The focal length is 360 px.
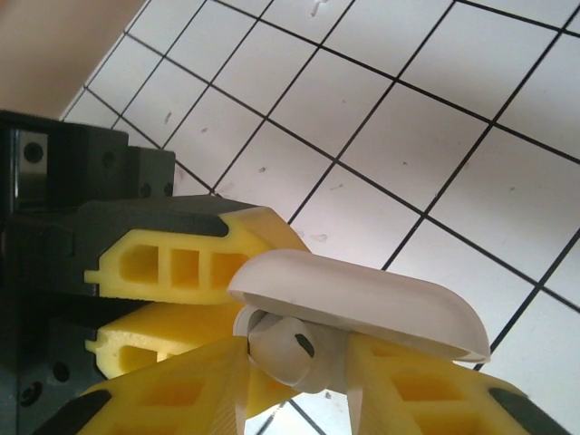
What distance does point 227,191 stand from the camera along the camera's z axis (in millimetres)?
391

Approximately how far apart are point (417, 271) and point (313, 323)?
0.785 feet

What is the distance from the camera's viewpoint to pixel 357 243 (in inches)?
12.84

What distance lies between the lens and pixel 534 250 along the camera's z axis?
0.276m

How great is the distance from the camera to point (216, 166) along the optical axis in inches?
15.93

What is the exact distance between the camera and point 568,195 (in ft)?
0.908

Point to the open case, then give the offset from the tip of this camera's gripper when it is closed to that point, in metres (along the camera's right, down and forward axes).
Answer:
[362, 304], offset (0.013, -0.017, -0.019)

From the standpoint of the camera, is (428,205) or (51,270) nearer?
(51,270)

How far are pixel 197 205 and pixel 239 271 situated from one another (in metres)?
0.036

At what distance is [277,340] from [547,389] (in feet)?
0.861

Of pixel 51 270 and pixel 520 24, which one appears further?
pixel 520 24

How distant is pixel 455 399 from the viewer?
62 mm

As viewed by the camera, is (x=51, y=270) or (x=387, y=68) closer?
(x=51, y=270)

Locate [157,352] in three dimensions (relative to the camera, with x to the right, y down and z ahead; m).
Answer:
(-0.039, 0.039, 0.105)

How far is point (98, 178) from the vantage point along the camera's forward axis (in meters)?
0.118

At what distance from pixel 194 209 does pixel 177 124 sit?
0.380 meters

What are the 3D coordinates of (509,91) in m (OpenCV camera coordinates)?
(0.193, -0.114, 0.312)

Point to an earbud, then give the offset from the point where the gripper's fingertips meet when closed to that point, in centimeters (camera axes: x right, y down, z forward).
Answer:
(276,349), offset (-0.5, -0.2, -0.3)

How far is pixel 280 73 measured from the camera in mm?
405
